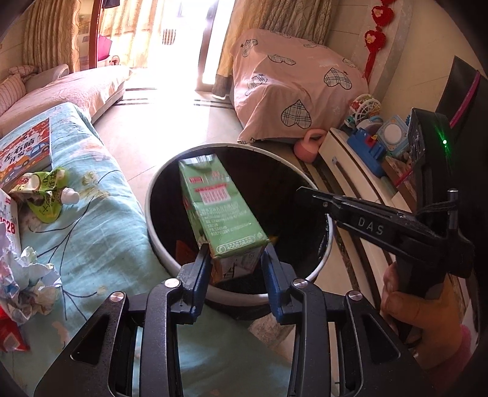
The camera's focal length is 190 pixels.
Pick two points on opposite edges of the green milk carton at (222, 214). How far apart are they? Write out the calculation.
True size ≈ 8.9 cm
Opposite edges: (202, 155), (244, 275)
Apparent size = sqrt((244 - 202)^2 + (275 - 155)^2) = 127 px
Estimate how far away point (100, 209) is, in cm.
16.7
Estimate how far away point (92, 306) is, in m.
0.11
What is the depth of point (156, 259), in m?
0.15
